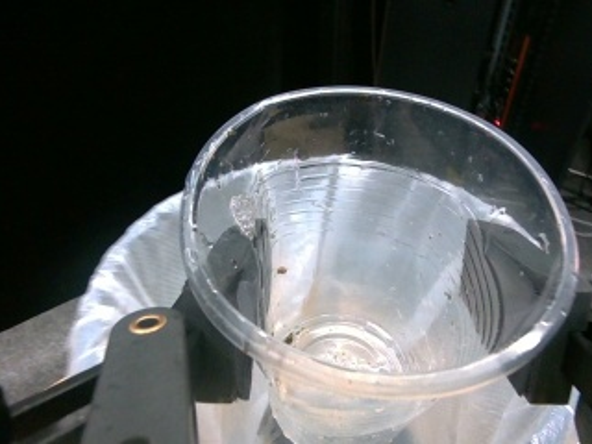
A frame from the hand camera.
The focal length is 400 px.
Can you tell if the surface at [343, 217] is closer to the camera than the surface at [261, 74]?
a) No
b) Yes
b)
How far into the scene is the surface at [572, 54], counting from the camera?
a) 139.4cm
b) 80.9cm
a)
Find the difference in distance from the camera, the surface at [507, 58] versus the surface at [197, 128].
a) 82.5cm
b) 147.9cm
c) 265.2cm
a)
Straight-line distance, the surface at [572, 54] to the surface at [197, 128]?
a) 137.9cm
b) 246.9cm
a)
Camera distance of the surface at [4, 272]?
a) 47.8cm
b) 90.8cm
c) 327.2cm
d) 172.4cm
b)
